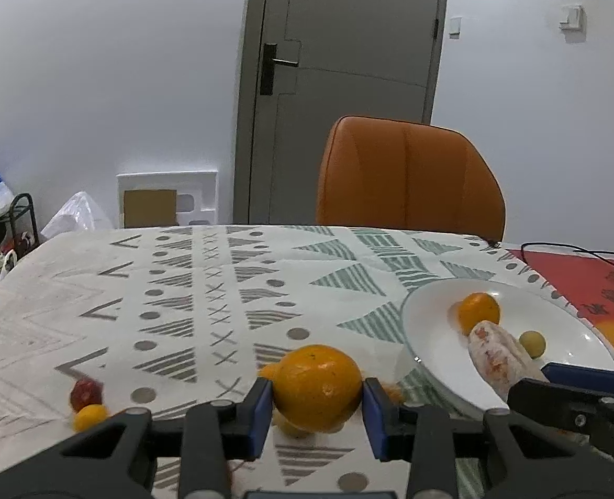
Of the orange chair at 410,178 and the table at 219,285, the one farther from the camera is the orange chair.
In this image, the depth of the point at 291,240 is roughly 20 inches.
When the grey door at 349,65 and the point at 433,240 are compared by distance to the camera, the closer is the point at 433,240.
